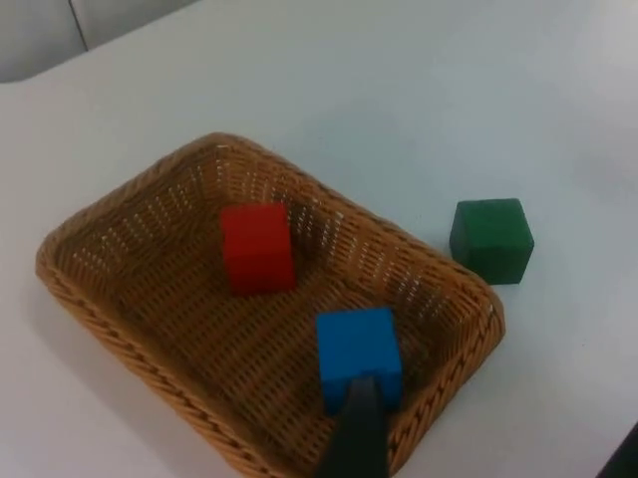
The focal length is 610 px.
how long is the thing, the red cube at (257, 249)
A. 9.6 cm
B. 4.9 cm
C. 13.5 cm
D. 6.8 cm
D

